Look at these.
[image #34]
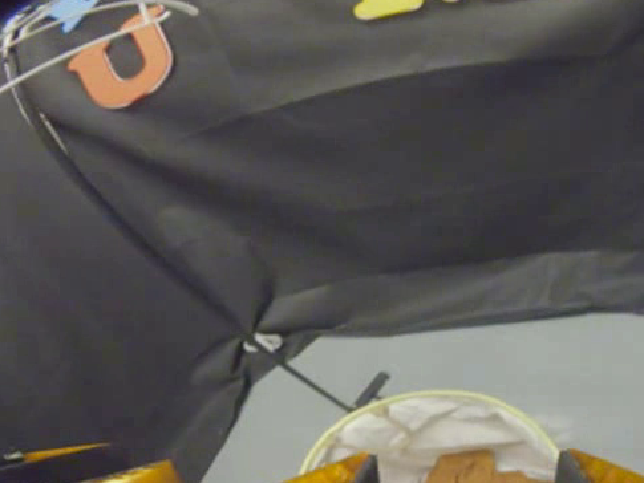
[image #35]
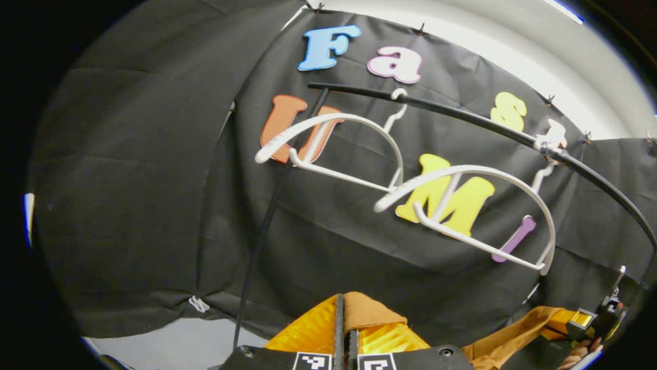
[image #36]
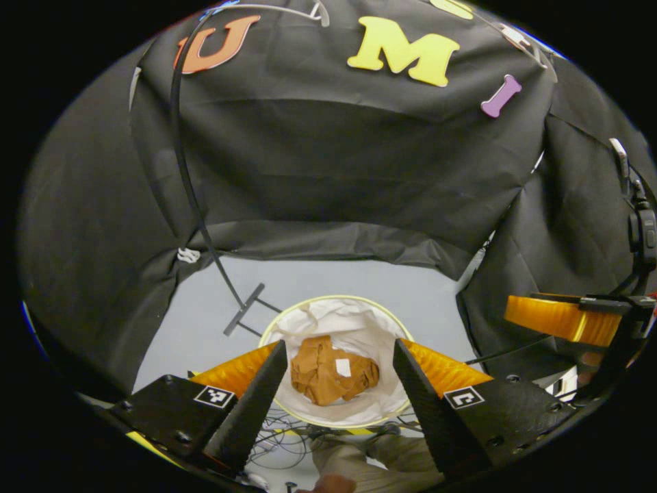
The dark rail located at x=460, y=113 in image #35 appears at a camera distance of 0.229 m.
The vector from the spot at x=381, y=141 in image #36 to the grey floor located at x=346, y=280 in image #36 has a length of 0.600 m.
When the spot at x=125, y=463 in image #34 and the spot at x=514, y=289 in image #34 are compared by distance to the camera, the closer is the spot at x=514, y=289 in image #34.
